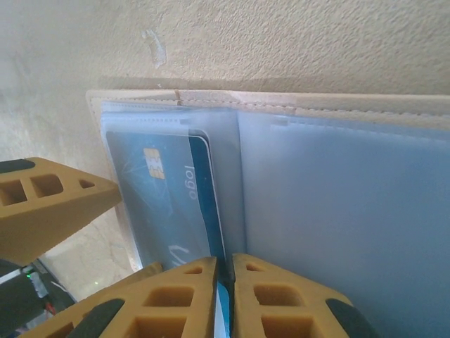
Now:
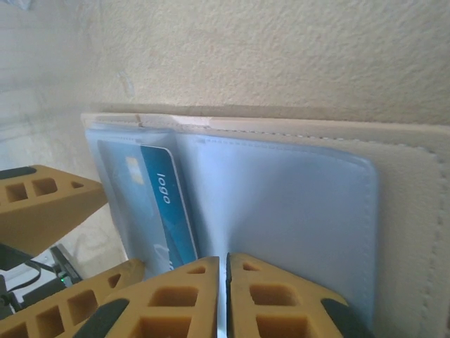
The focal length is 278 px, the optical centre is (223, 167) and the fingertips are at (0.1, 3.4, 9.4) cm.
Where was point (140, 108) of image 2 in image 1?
[172, 77]
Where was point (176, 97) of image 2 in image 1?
[231, 61]
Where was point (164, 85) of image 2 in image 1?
[214, 47]
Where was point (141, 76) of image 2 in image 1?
[180, 36]
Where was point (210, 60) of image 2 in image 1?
[293, 13]
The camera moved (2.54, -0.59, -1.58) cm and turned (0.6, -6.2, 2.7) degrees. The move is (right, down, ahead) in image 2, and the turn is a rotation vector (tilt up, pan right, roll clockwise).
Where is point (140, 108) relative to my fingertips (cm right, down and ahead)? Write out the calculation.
Same point in image 1: (172, 77)
Lens distortion: small
Corrected for the turn = (172, 77) rotated by (-0.6, 6.2, -2.7) degrees = (199, 83)
Disparity in x = 199 - 140 = 59 px
Pixels from centre = 199 - 223 = -24 px
Depth = (focal length * move right - pixels from centre * move ahead) / disparity = (278 * 2.54 - (-24) * (-1.58)) / 59 = (706.12 - 37.92) / 59 = 668.2 / 59 = 11.3 cm
Right of the camera = (x - centre x) * depth / focal length = (140 - 223) * 11.3 / 278 = -3.4 cm
Down from the camera = (y - centre y) * depth / focal length = (108 - 167) * 11.3 / 278 = -2.4 cm
Offset = (right, down, depth) - fingertips = (-3.4, -2.4, 11.3) - (0.1, 3.4, 9.4) = (-3.5, -5.8, 1.9) cm
Between the fingers? no
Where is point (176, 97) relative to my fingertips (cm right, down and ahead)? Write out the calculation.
Same point in image 1: (231, 61)
Lens distortion: small
Corrected for the turn = (231, 61) rotated by (-0.6, 6.2, -2.7) degrees = (256, 63)
Disparity in x = 256 - 176 = 80 px
Pixels from centre = 256 - 223 = 33 px
Depth = (focal length * move right - pixels from centre * move ahead) / disparity = (278 * 2.54 - 33 * (-1.58)) / 80 = (706.12 - (-52.14)) / 80 = 758.26 / 80 = 9.5 cm
Right of the camera = (x - centre x) * depth / focal length = (176 - 223) * 9.5 / 278 = -1.6 cm
Down from the camera = (y - centre y) * depth / focal length = (97 - 167) * 9.5 / 278 = -2.4 cm
Offset = (right, down, depth) - fingertips = (-1.6, -2.4, 9.5) - (0.1, 3.4, 9.4) = (-1.7, -5.8, 0.1) cm
Between the fingers? no
